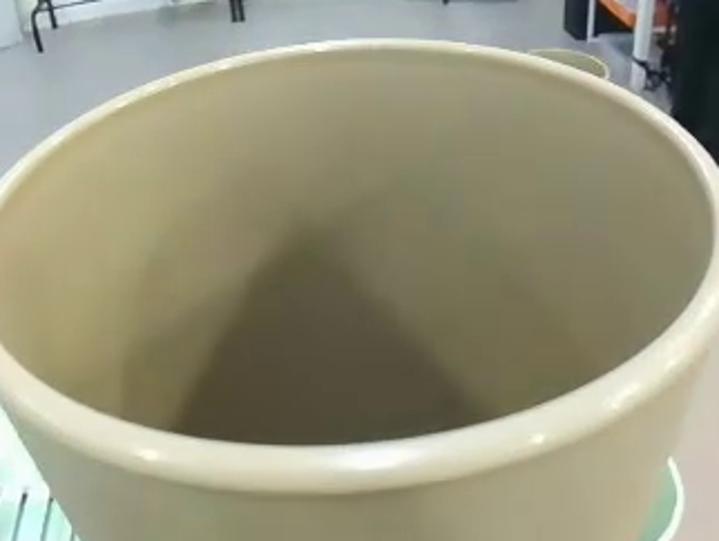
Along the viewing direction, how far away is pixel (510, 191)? About 11.2cm.
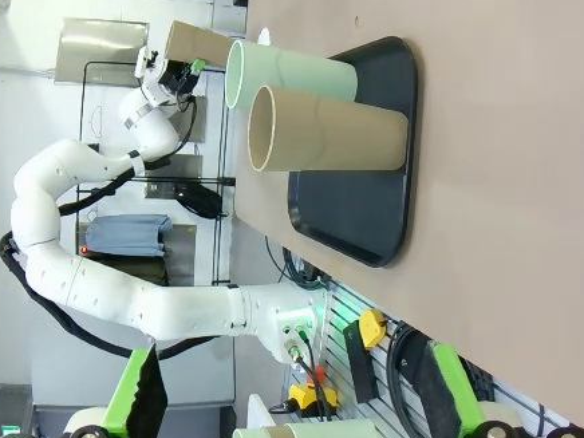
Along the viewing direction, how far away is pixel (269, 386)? About 351.1cm.
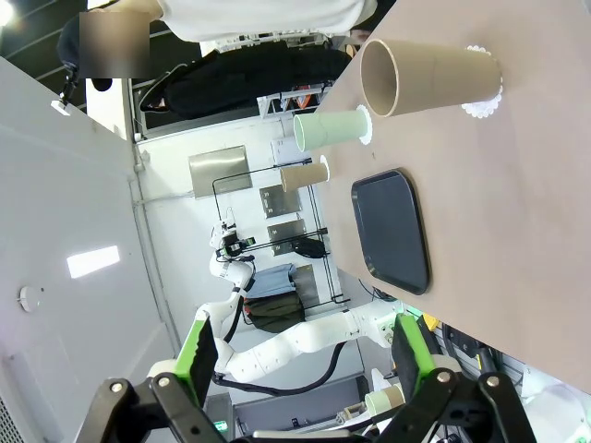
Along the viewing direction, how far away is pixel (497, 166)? About 37.3cm.
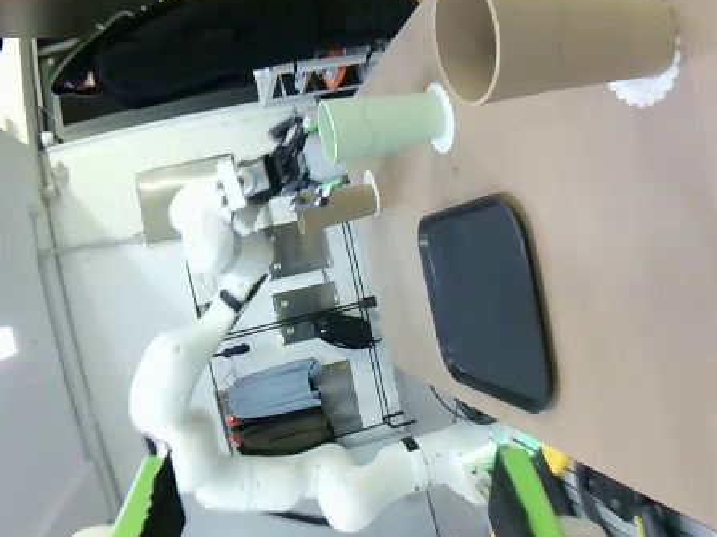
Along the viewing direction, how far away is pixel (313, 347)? About 445.0cm.
